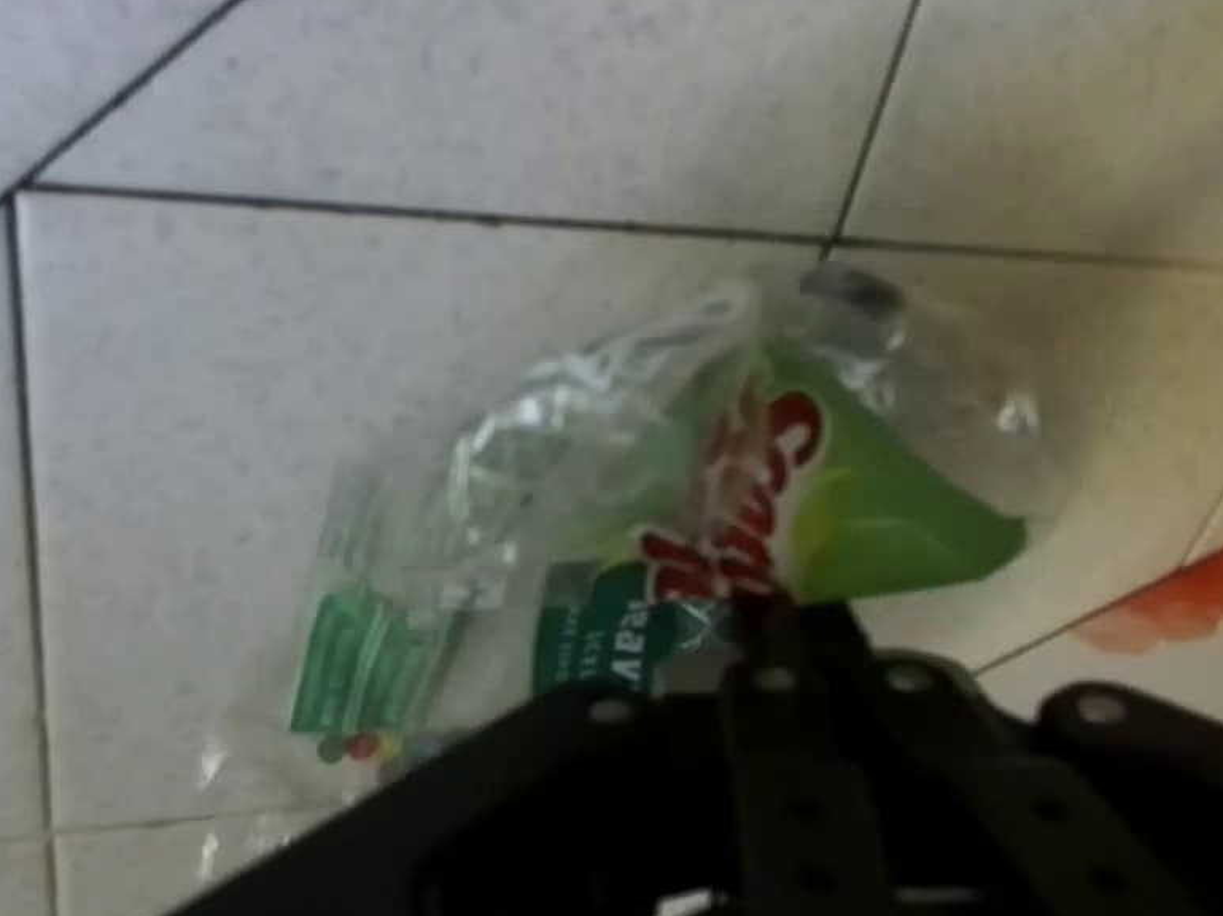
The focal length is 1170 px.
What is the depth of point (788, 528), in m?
0.153
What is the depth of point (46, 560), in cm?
15.8
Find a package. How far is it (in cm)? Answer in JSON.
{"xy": [775, 444], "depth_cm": 15.2}
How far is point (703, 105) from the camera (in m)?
0.150
